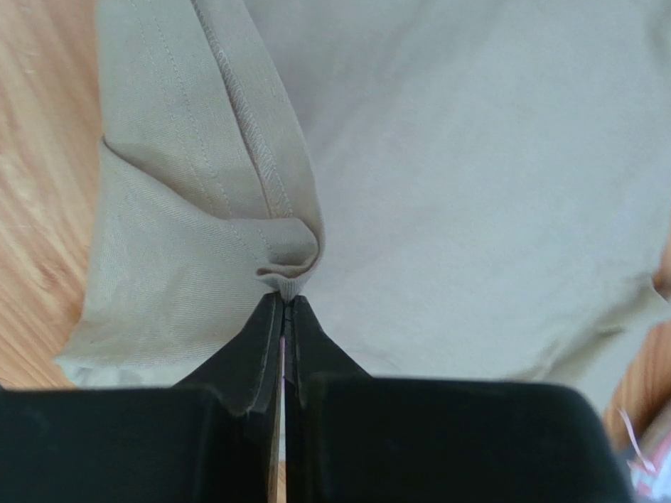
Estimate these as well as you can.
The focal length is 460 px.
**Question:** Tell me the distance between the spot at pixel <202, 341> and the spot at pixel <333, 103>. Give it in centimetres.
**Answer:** 15.3 cm

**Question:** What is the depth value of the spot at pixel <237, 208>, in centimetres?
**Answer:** Around 22.5 cm.

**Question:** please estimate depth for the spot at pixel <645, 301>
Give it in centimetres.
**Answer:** 44.0 cm from the camera.

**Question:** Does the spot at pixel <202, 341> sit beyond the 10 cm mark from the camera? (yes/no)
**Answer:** Yes

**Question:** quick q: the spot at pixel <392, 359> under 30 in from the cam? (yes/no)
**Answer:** Yes

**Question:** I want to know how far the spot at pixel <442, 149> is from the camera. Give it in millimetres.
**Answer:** Roughly 304 mm from the viewpoint.

